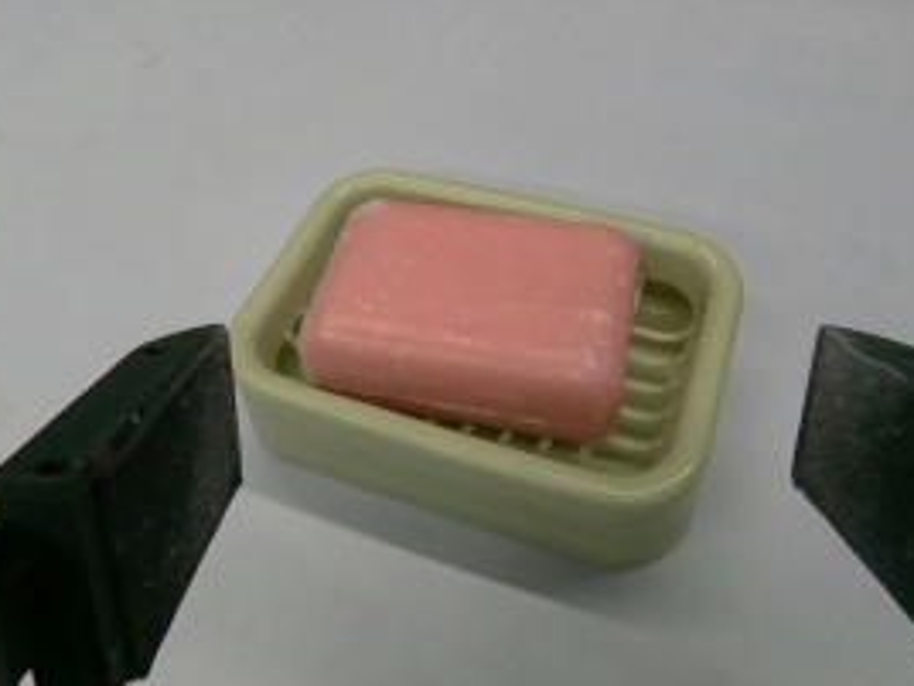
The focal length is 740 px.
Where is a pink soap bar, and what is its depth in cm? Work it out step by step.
Position in the image: (468, 315)
Opposite edges: (317, 292), (627, 340)
Size in the image = √((627 - 317)² + (340 - 292)²) = 314 px
Real size ≈ 7.4 cm
Distance from the camera = focal length · real size / size in the image = 740 · 7.4 / 314 = 17.4 cm
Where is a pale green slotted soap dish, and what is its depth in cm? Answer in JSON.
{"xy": [591, 503], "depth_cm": 15.9}
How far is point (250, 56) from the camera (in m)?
0.320
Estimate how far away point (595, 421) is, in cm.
16.6
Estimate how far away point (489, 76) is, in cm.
29.9
